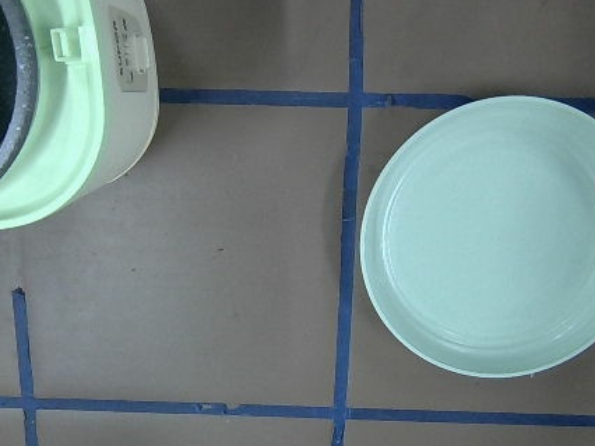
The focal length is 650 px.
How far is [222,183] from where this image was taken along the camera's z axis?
469mm

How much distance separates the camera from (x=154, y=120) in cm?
42.2

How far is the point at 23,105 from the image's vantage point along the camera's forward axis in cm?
29.0

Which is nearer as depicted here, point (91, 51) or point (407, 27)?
point (91, 51)

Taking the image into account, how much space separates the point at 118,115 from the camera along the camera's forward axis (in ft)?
1.079

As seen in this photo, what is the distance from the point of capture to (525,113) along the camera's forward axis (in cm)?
43.2

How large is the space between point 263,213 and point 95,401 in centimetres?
20.4

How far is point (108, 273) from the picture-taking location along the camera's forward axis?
48.6 centimetres

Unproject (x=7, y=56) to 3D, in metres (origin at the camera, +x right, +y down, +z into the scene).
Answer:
(-0.172, -0.099, 0.390)

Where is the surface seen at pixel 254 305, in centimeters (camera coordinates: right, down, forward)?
(-3.2, 6.2, 48.7)

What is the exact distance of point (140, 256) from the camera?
0.482m

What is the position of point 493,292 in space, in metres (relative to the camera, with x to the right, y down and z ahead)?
(0.144, 0.051, 0.470)

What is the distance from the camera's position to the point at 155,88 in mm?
420

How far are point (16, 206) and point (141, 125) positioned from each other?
97mm

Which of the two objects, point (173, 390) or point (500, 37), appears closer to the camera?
point (500, 37)

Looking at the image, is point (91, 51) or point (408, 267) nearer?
point (91, 51)

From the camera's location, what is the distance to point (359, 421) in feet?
1.654

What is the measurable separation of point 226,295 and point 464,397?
201mm

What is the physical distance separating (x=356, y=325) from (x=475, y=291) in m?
0.092

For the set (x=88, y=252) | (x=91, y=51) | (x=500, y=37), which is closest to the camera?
(x=91, y=51)

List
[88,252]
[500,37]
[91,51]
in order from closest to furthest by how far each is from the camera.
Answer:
[91,51]
[500,37]
[88,252]

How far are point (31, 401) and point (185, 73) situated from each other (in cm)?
28.5

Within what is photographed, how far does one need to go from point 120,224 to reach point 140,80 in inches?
5.36
